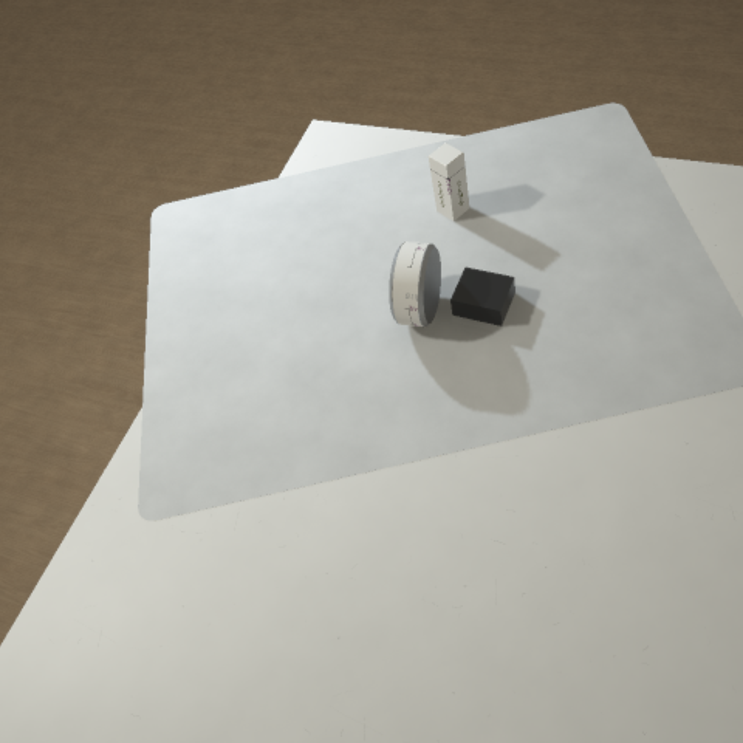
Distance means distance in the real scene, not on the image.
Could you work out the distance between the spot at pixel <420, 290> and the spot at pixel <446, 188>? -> 16.6cm
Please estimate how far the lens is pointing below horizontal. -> 55 degrees
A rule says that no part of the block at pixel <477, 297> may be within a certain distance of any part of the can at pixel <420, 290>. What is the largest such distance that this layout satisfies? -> 1.7cm
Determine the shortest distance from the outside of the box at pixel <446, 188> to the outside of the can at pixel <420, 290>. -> 8.9cm
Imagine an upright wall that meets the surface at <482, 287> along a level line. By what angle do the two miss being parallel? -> 90 degrees
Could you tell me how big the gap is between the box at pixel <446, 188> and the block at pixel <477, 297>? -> 9.5cm
